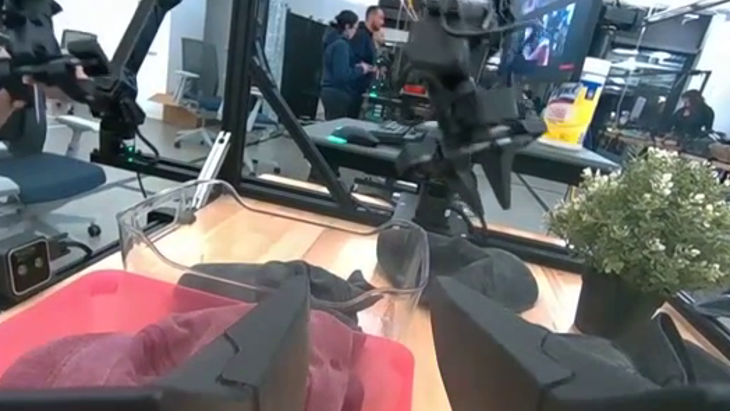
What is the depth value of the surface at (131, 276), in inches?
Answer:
The depth is 13.7 inches.
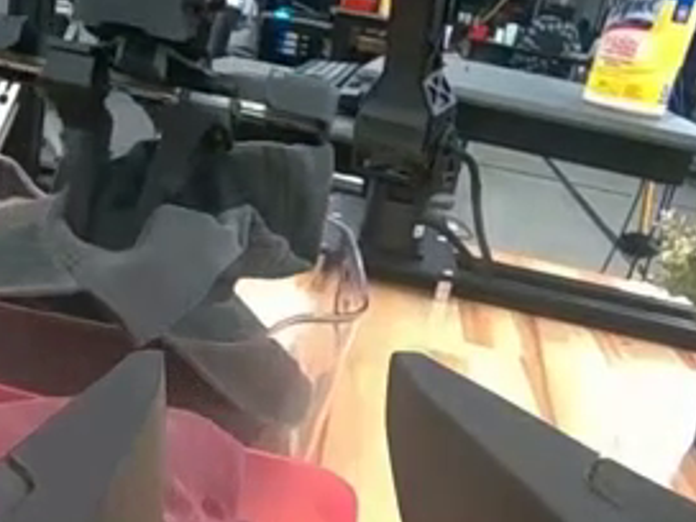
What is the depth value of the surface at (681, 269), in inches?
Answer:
The depth is 20.3 inches.
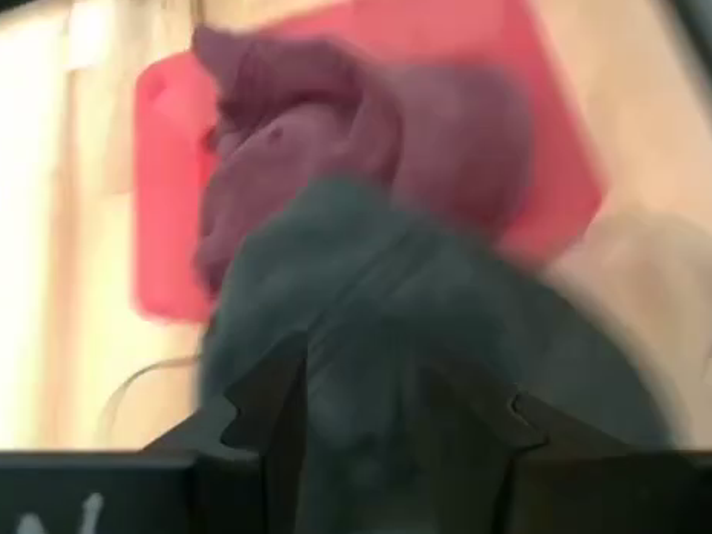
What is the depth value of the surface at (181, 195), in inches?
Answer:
The depth is 13.4 inches.
